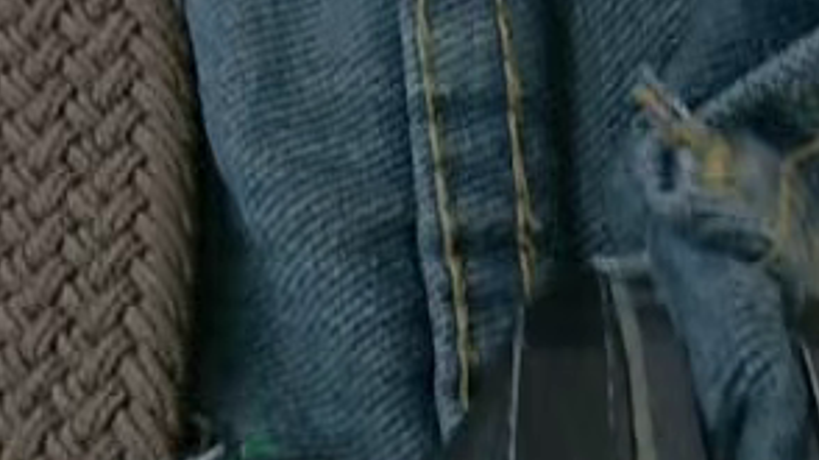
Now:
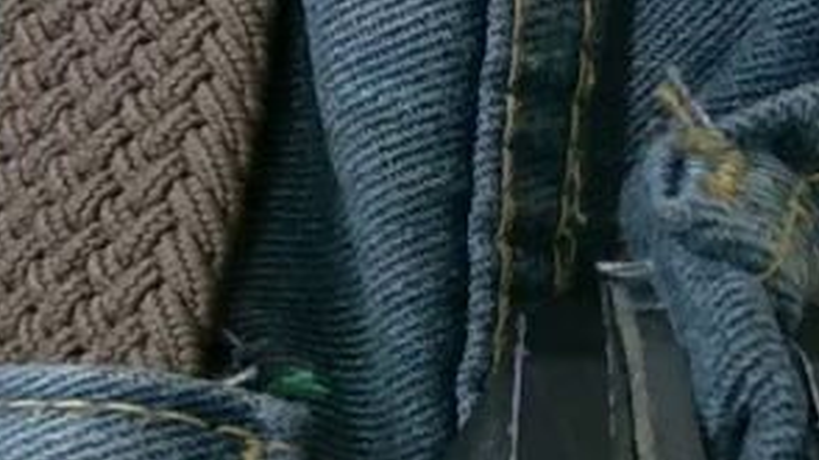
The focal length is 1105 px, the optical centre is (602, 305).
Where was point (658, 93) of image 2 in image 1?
moved
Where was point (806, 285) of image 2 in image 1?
on the gripper
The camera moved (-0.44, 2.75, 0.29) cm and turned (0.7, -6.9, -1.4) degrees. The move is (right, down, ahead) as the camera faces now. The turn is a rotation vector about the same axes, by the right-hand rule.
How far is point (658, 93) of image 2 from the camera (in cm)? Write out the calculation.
Match in image 1: it moved, so can't triangulate
Estimated depth ≈ 8.8 cm
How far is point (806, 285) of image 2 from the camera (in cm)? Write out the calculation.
Match in image 1: it moves with the camera, so can't triangulate
Estimated depth ≈ 8.0 cm
